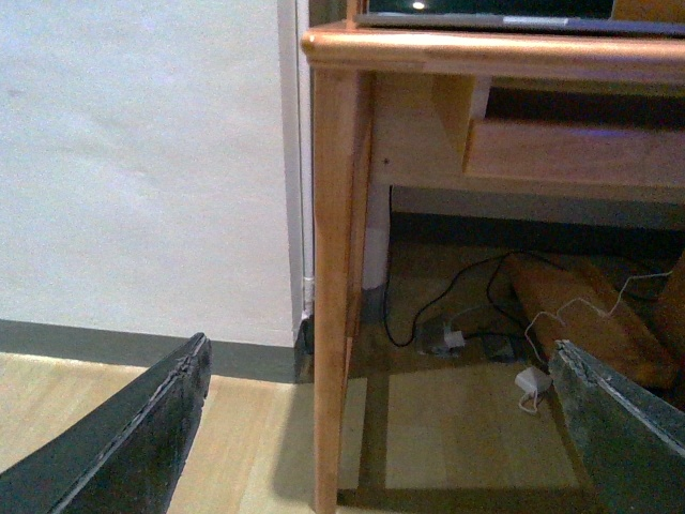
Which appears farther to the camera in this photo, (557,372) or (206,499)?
(206,499)

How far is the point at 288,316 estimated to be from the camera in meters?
0.867

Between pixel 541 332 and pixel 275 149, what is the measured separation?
79.2 centimetres

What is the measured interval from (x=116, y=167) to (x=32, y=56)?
0.191 meters

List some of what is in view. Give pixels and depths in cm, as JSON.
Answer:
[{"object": "white wall", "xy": [139, 161], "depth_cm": 71.5}]

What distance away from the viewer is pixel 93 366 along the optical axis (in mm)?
1015

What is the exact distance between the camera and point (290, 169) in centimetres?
72.6

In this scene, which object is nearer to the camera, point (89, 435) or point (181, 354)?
point (89, 435)

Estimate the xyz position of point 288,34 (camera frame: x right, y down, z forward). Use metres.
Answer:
(-0.080, -0.338, 0.629)

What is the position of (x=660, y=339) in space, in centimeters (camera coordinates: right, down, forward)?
(77.5, 18.7, 102.8)

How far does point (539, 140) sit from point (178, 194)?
23.47 inches

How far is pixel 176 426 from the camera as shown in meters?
0.084

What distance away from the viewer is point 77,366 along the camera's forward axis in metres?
1.011

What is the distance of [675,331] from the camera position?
969 mm

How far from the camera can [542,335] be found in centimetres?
105.0

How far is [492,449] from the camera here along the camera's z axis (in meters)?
0.873

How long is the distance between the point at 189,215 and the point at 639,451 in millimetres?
771
